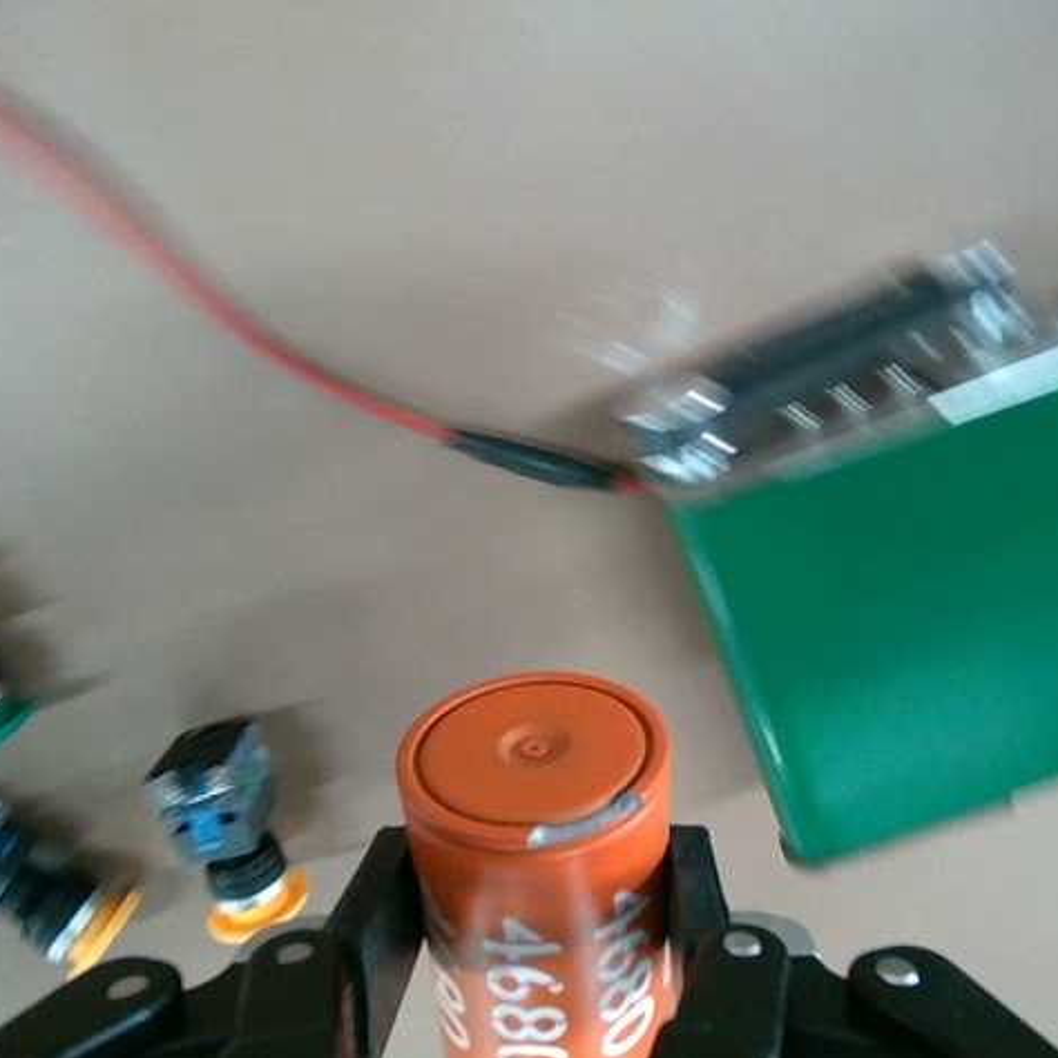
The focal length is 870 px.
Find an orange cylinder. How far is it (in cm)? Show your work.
Pixel: (534, 775)
Endpoints: (417, 875), (663, 871)
Span in the image = √((663 - 417)² + (875 - 871)²) = 246 px
True span ≈ 3.9 cm
Depth = focal length × true span / span in the image = 870 × 3.9 / 246 = 13.8 cm
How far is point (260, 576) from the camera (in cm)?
31.3
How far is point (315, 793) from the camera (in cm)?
35.7
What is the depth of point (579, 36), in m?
0.250
